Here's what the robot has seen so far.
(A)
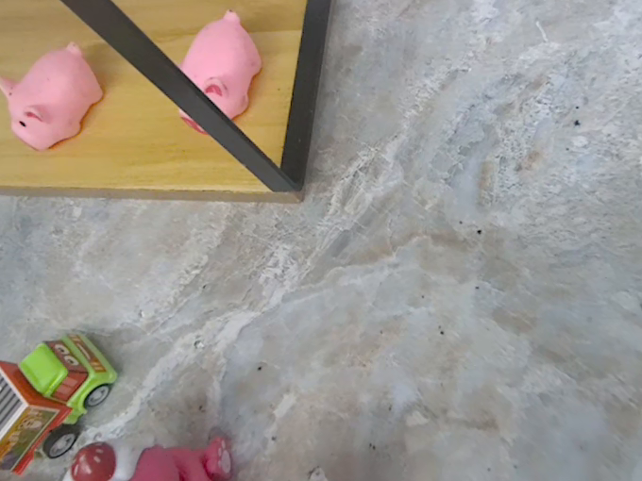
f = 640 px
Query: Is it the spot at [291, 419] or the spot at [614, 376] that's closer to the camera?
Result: The spot at [614, 376]
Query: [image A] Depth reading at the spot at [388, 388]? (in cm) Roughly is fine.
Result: Approx. 25 cm
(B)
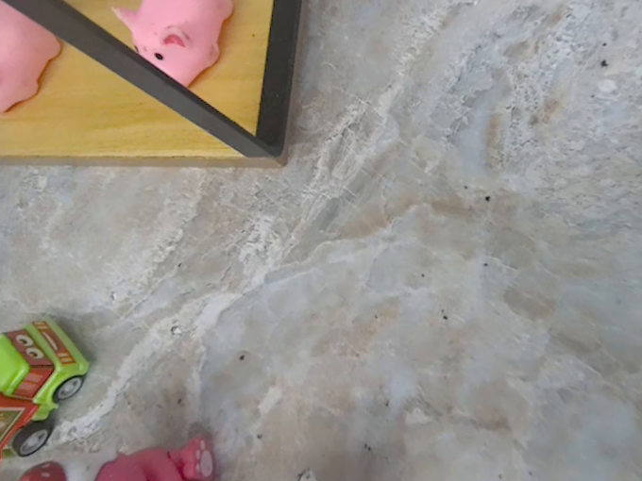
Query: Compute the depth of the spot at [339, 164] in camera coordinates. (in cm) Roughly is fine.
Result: Approx. 24 cm
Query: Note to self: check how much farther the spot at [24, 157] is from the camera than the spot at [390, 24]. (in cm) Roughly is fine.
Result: Approx. 5 cm
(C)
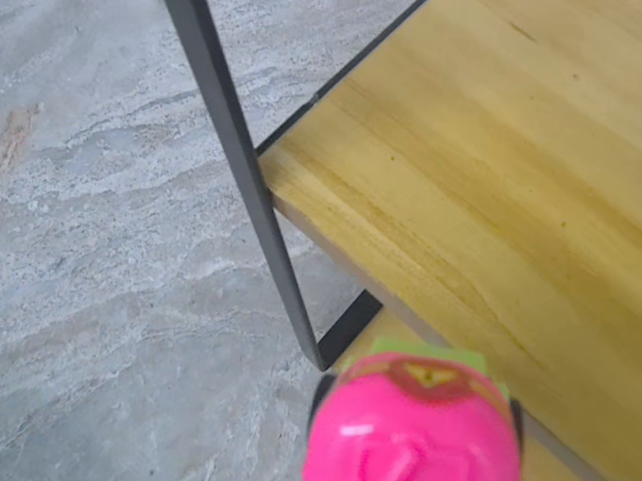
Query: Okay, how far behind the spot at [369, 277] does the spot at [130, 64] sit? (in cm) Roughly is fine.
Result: Approx. 26 cm
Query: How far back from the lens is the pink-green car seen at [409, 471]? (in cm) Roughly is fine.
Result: Approx. 7 cm
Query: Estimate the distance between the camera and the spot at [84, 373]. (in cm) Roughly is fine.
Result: Approx. 34 cm
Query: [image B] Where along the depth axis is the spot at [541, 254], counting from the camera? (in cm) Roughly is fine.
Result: Approx. 20 cm
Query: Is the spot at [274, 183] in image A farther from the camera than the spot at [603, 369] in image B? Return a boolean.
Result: True
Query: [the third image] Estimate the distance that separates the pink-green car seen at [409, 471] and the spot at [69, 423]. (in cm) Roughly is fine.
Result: Approx. 30 cm
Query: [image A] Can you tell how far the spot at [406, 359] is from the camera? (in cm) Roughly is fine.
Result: Approx. 25 cm
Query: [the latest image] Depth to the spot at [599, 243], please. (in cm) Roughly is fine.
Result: Approx. 16 cm
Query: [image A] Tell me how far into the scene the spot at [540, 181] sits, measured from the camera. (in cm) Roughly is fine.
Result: Approx. 25 cm
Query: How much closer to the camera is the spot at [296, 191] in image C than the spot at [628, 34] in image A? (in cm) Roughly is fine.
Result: 8 cm
